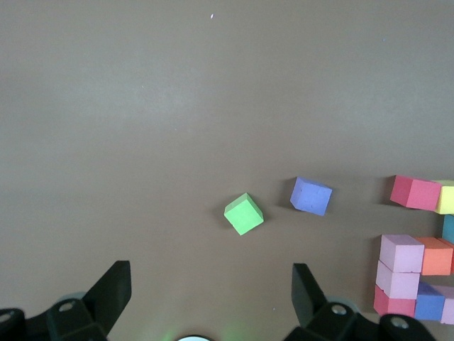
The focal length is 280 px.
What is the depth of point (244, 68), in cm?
58.4
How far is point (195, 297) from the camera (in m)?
0.676
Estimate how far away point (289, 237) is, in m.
0.644
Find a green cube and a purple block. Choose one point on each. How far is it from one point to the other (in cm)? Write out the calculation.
Green cube: pixel (243, 213), depth ~ 57.4 cm
Purple block: pixel (401, 251), depth ~ 57.7 cm
Offset across the image ~ 34.4 cm
Depth offset = 57.7 - 57.4 = 0.3 cm
Distance = sqrt(offset across the image**2 + depth offset**2) = sqrt(34.4**2 + 0.3**2) = 34.4 cm
